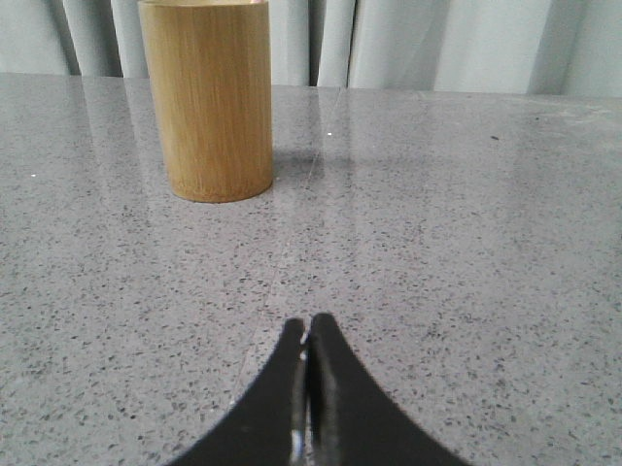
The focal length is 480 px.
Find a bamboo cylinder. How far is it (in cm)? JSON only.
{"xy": [208, 97], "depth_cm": 30.1}
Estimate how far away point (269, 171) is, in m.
0.36
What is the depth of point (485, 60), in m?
0.62
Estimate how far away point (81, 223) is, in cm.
31.2
